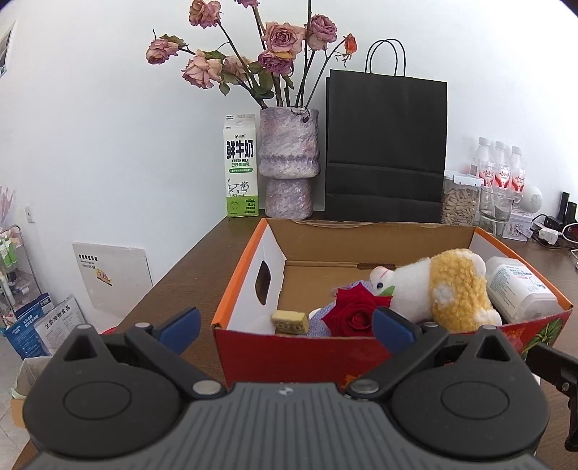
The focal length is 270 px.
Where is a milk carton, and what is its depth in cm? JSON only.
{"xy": [240, 166], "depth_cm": 57.4}
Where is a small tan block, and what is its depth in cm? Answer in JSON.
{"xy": [290, 320], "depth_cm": 24.3}
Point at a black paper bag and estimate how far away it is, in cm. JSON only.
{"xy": [384, 148], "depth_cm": 50.2}
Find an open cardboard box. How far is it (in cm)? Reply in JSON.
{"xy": [289, 356], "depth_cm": 16.4}
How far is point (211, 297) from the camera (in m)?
0.321
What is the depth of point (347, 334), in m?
0.209
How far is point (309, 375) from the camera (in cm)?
17.1
